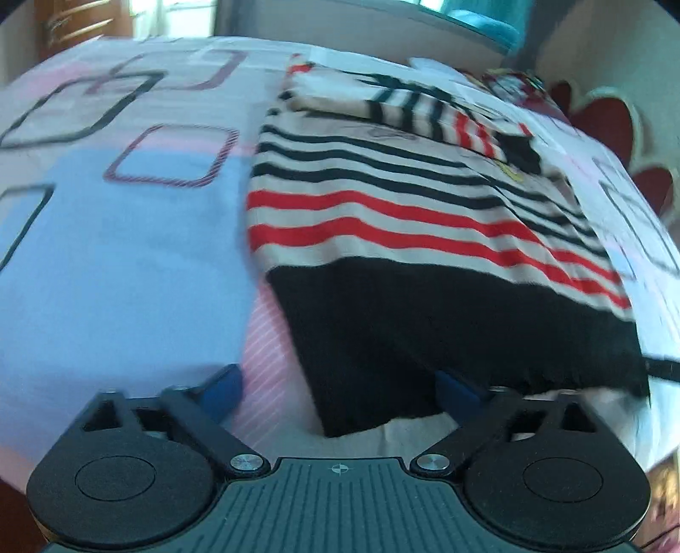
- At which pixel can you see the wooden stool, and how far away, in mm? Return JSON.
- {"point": null, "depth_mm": null}
- Less than 500 mm from the camera: is that where the small striped sweater located at (382, 221) is? Return JSON.
- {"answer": true}
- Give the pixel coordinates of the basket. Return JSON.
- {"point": null}
